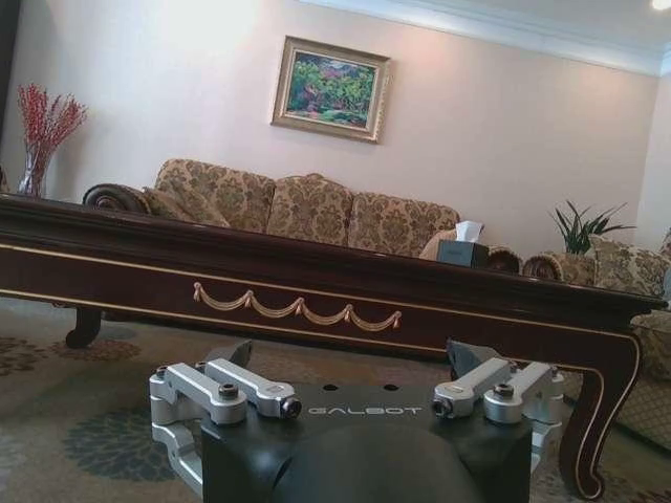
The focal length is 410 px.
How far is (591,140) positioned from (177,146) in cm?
312.0

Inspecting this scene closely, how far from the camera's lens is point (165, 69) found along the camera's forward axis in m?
2.855

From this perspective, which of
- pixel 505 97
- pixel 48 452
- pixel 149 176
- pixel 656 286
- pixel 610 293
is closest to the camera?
pixel 48 452

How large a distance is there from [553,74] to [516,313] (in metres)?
2.971

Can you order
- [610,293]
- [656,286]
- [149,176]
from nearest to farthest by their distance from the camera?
1. [610,293]
2. [656,286]
3. [149,176]

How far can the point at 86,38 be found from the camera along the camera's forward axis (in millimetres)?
2800

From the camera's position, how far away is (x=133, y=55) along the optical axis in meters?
2.832

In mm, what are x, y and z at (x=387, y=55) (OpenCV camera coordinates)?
(419, -1464, 3006)

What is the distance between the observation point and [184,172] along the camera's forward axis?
8.513 ft

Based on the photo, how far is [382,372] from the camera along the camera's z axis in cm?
179.7

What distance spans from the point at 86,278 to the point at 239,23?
8.763ft

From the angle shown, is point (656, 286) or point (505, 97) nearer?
point (656, 286)

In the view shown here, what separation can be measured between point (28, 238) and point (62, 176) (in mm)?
2381

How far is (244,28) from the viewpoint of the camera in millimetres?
2903

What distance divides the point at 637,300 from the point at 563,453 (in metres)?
0.407

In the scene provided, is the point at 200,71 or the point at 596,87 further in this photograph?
the point at 596,87

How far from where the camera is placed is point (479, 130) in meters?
3.076

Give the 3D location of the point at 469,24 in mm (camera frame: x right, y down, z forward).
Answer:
(1044, -1727, 3065)

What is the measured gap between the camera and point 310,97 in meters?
2.953

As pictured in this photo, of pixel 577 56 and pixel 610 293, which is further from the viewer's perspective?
pixel 577 56

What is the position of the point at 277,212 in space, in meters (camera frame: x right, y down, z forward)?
(-0.342, -0.267, 2.646)

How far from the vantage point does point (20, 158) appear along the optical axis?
108.72 inches

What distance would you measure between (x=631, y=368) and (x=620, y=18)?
10.189ft
